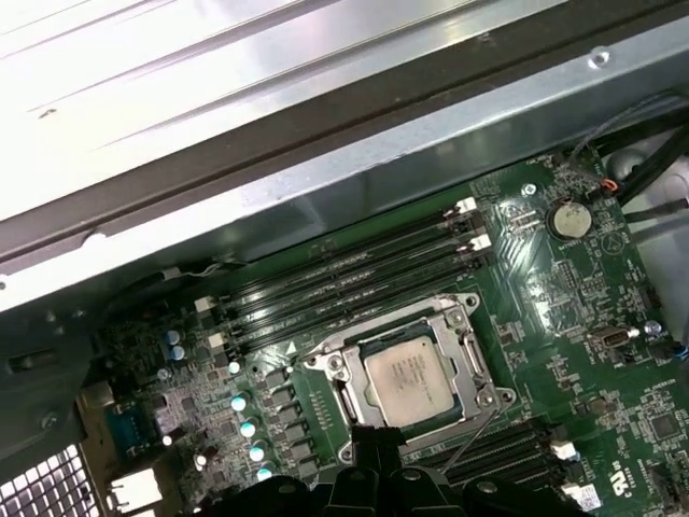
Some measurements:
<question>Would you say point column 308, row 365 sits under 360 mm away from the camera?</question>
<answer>Yes.</answer>
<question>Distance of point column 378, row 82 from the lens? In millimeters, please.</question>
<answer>About 90 mm.</answer>
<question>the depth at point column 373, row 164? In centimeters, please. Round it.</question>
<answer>About 9 cm.</answer>
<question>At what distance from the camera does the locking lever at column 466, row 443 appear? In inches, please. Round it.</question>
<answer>About 9 in.</answer>
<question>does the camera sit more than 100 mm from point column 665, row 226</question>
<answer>Yes.</answer>
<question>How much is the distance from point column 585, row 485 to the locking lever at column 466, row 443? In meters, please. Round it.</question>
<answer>About 0.07 m.</answer>
